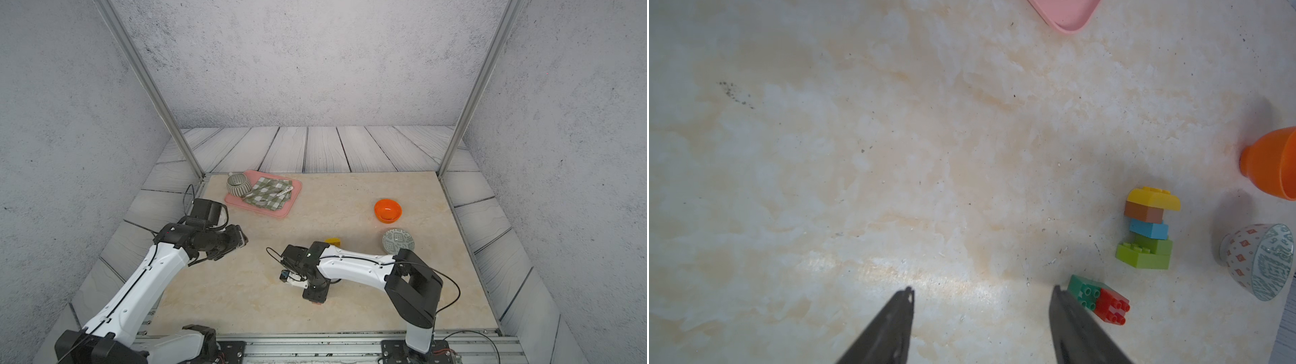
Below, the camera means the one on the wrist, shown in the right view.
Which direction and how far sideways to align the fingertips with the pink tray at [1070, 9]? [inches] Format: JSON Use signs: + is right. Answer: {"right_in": 4.2}
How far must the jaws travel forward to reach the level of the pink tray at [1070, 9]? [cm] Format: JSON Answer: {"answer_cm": 25.3}
